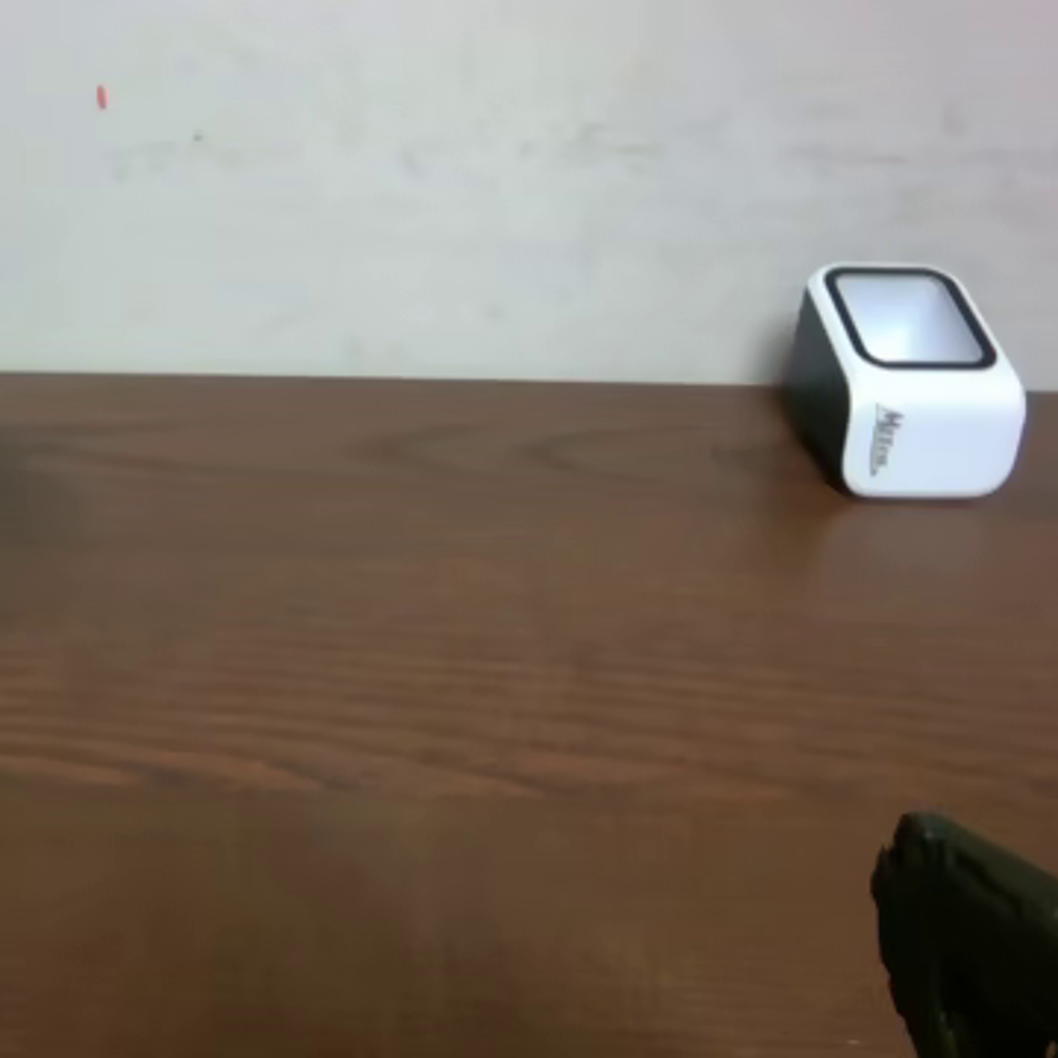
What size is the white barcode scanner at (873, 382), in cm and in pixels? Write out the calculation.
Actual size ~ 12.0 cm
Opposite edges: (786, 382), (1021, 382)
Size in pixels = 1021 - 786 = 235 px
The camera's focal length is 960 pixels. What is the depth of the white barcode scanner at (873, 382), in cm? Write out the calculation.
Depth = focal length * actual size / size in pixels = 960 * 12.0 / 235 = 49.0 cm
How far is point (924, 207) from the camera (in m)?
0.547
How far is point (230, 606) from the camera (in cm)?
41.0
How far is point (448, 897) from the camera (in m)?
0.287
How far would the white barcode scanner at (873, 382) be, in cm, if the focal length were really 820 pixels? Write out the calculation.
Depth = focal length * actual size / size in pixels = 820 * 12.0 / 235 = 41.9 cm
